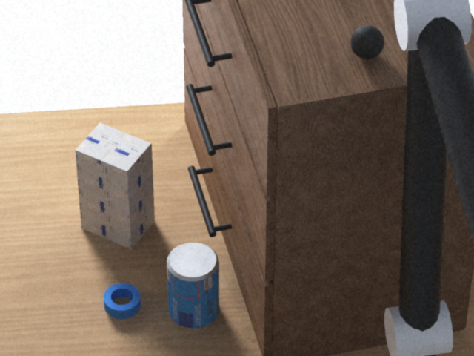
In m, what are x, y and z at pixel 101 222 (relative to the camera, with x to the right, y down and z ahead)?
(-0.202, 0.067, 2.953)

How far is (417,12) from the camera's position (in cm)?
228.3

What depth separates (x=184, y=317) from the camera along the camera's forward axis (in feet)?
9.286

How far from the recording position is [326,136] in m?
2.501

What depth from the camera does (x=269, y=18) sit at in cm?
256.2

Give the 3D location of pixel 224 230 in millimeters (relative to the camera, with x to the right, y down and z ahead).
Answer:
(-19, 78, 2947)

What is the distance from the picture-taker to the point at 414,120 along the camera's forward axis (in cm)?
238.6

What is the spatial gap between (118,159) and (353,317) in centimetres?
41.1

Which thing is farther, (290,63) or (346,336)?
(346,336)

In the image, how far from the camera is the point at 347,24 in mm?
2554

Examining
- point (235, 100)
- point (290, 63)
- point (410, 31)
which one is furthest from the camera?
point (235, 100)

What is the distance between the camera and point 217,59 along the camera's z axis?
2633mm

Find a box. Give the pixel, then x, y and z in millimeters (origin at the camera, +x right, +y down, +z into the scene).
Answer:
[115, 185], at (-176, 11, 2876)

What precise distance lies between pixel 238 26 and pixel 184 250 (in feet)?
1.293

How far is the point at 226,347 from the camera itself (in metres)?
2.826

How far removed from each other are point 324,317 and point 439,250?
11.56 inches

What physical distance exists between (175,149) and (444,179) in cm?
75.3

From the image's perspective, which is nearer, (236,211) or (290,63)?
(290,63)
